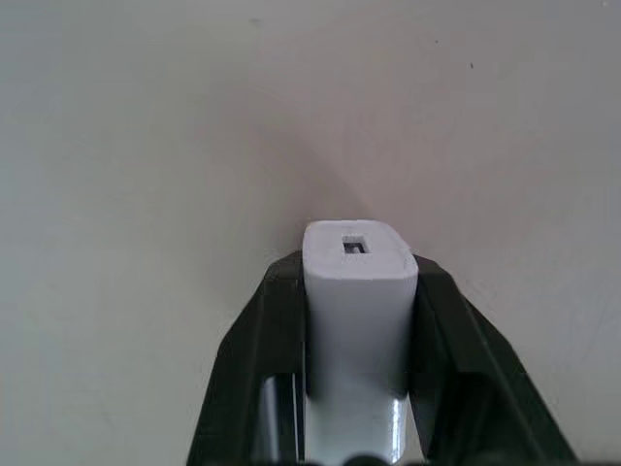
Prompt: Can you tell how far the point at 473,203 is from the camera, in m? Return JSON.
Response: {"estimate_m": 0.109}

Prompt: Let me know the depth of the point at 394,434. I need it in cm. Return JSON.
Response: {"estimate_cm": 8.2}

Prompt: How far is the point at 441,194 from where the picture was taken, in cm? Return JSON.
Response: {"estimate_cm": 10.7}

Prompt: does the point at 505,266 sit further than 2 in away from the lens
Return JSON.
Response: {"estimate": true}

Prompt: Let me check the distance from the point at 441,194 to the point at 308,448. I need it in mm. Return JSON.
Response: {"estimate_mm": 73}

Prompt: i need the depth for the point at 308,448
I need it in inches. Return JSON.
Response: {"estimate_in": 3.2}

